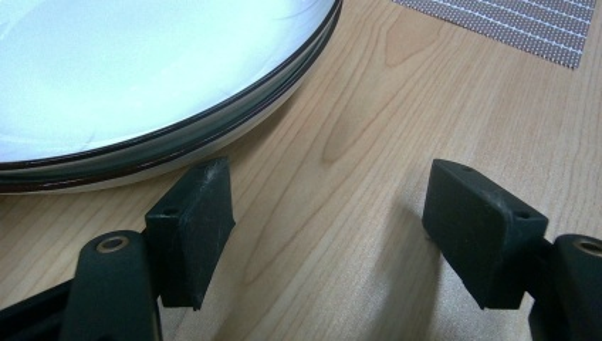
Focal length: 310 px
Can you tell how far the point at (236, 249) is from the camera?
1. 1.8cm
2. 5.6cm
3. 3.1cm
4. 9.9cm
4
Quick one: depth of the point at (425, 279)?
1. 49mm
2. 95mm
2
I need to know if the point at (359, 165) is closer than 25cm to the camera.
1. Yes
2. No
1
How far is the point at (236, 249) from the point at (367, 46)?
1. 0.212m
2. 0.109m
2
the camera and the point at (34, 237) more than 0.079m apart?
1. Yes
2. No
1
